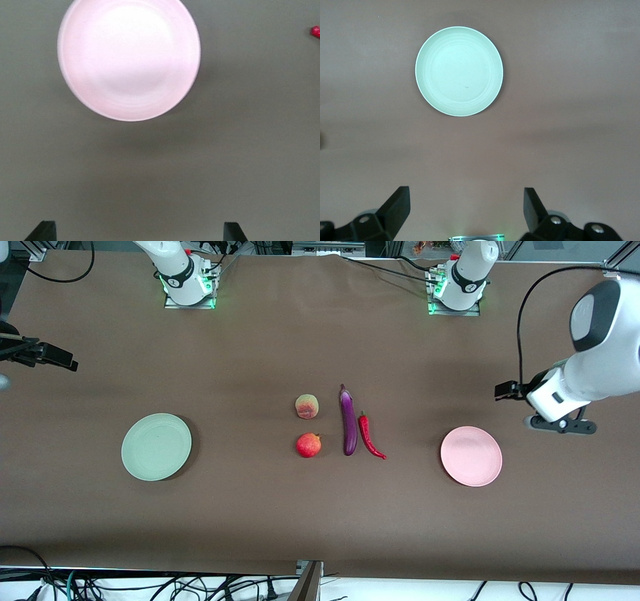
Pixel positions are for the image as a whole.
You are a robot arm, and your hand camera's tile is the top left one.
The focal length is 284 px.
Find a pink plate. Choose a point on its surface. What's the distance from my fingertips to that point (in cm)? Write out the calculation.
Where the fingertips would meet: pixel (140, 228), depth ≈ 16.4 cm
Pink plate: pixel (129, 50), depth ≈ 41.2 cm
Ahead = object depth − fingertip depth = 41.2 − 16.4 = 24.8 cm
Right of the fingertips ≈ -3.3 cm
Down from the fingertips ≈ -16.5 cm
Distance = √(ahead² + right² + down²) = √(24.8² + (-3.3)² + (-16.5)²) = 30.0 cm
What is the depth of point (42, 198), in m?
0.493
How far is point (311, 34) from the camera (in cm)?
41.9
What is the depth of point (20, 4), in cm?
39.6
